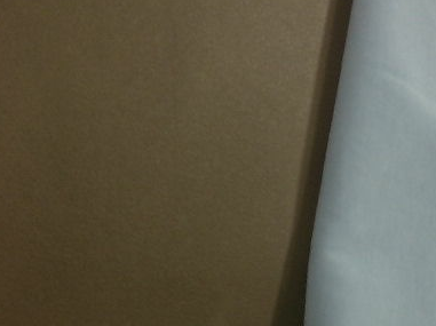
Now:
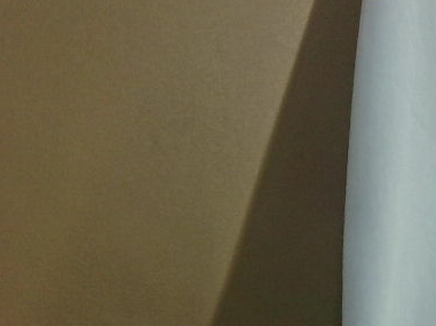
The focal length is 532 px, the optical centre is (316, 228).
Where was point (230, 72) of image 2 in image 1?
out of view
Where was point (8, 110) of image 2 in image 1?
out of view
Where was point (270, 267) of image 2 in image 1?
[176, 195]
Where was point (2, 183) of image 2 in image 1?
out of view
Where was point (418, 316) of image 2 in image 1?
[379, 277]
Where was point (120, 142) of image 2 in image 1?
out of view
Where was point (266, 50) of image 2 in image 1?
out of view
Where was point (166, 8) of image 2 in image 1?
out of view
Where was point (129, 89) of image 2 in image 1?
out of view
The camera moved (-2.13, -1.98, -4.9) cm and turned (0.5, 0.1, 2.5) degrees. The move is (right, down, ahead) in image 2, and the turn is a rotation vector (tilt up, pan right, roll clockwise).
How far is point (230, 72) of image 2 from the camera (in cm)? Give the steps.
Match in image 1: out of view, so can't triangulate
Estimated depth ~ 18.2 cm
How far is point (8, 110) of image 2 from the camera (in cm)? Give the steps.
Match in image 1: out of view, so can't triangulate
Estimated depth ~ 14.5 cm
